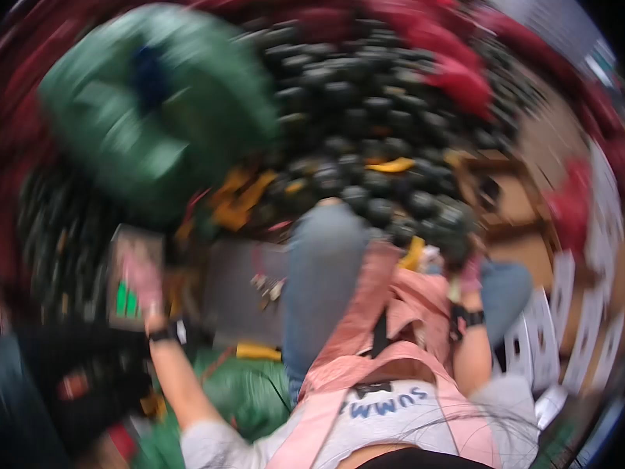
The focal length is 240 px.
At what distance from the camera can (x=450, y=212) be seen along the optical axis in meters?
0.358

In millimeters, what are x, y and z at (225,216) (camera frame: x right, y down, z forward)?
(-275, -57, 721)

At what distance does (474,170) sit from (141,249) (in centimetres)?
94.4

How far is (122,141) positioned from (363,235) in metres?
0.561

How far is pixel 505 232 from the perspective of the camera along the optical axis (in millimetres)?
552

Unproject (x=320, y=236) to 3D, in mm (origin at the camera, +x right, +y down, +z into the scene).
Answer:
(12, 3, 362)

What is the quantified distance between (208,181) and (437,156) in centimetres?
73.8

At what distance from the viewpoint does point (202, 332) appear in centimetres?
70.4

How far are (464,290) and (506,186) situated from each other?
0.494 m

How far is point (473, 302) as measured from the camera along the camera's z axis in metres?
0.361

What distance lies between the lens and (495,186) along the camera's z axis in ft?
1.992

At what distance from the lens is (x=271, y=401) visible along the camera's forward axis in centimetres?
52.0

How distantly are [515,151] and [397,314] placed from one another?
0.875m

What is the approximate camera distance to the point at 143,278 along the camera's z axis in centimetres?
35.4

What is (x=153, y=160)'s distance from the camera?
0.442 metres

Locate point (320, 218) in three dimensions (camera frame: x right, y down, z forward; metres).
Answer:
(0.012, -0.024, 0.362)

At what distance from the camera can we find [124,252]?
357 millimetres
